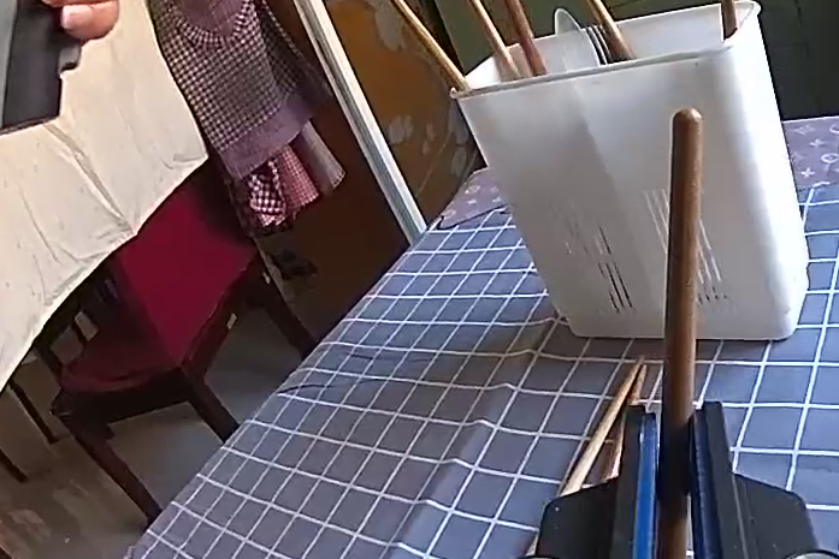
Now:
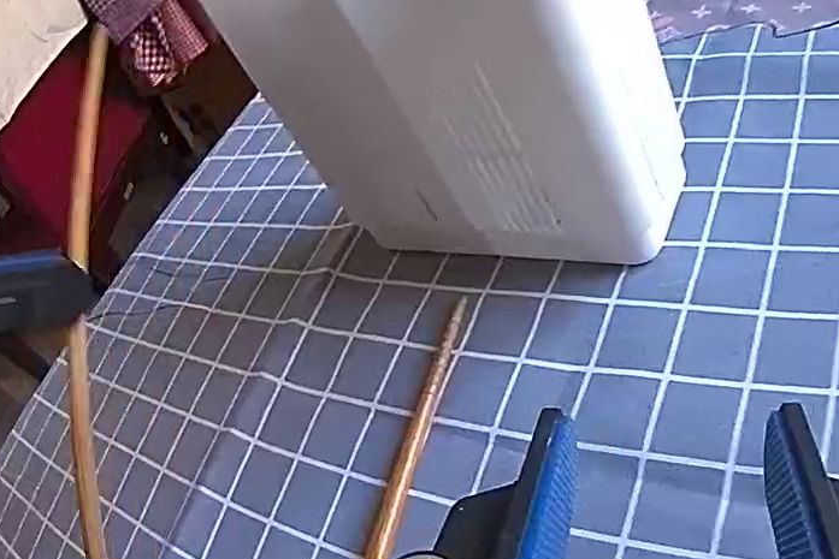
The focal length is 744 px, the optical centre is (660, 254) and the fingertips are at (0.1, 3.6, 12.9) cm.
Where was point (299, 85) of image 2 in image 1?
[548, 201]
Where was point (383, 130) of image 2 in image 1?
[606, 238]
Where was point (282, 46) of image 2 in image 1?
[542, 171]
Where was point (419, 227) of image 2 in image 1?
[614, 317]
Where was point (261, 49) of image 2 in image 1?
[523, 172]
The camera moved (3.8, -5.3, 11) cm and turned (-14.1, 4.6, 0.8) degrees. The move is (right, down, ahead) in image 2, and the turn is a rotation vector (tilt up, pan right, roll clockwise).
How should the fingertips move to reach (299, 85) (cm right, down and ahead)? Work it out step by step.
Match in image 1: (548, 201)
Lens distortion: too large to triangulate
Depth ≈ 22.9 cm
Right of the camera ≈ -12.4 cm
Down from the camera ≈ -5.8 cm
Offset = (right, down, depth) - fingertips = (-12.4, -5.8, 22.9) - (0.1, 3.6, 12.9) = (-12.5, -9.4, 10.0) cm
Would closing now pinch that exact spot? no
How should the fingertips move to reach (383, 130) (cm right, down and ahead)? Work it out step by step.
Match in image 1: (606, 238)
Lens distortion: too large to triangulate
Depth ≈ 23.8 cm
Right of the camera ≈ -9.4 cm
Down from the camera ≈ -4.2 cm
Offset = (right, down, depth) - fingertips = (-9.4, -4.2, 23.8) - (0.1, 3.6, 12.9) = (-9.5, -7.8, 10.9) cm
Would closing now pinch that exact spot? no
